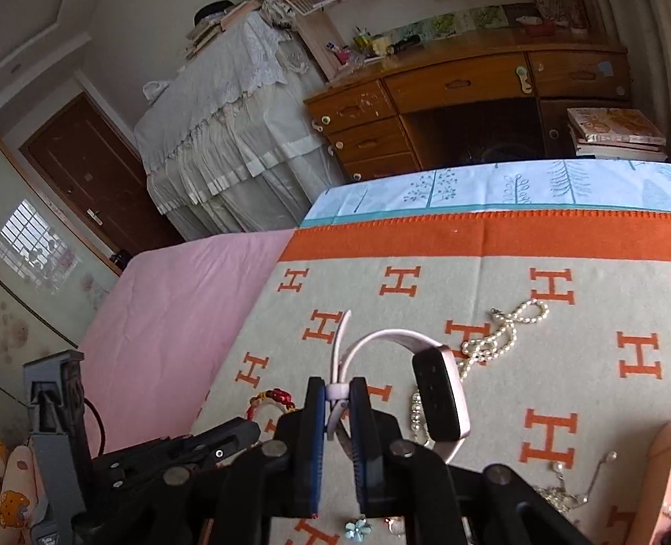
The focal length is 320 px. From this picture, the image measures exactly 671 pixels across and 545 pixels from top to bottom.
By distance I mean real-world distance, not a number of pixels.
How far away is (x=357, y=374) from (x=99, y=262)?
2.661 metres

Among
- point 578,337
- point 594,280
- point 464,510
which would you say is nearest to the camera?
point 464,510

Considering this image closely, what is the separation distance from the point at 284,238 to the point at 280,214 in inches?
31.15

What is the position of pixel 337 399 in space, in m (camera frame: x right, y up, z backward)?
(0.001, -0.049, -0.115)

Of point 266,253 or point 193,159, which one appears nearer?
point 266,253

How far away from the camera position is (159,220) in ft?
9.696

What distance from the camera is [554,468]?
0.159 metres

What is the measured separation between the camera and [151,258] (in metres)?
1.445

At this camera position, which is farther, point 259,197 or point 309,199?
point 259,197

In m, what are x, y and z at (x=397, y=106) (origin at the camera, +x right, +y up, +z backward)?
(0.216, 0.595, -1.005)

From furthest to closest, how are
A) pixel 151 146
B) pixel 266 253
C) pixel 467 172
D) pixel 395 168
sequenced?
1. pixel 151 146
2. pixel 395 168
3. pixel 266 253
4. pixel 467 172

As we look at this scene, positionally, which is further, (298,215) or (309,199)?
(298,215)

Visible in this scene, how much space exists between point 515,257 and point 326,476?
0.964ft

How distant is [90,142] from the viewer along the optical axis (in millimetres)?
2295

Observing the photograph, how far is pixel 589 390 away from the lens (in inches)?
7.16

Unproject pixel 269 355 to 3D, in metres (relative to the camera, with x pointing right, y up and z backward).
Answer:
(-0.085, -0.105, -0.391)

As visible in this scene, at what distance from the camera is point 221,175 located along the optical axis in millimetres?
1516

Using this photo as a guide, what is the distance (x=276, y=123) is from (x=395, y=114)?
0.489 meters

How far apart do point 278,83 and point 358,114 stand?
39.7 centimetres

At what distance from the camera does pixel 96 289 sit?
2081mm

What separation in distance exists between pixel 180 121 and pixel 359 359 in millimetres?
1803

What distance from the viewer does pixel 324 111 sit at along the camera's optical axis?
1137mm

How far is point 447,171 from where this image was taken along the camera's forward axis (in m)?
0.473
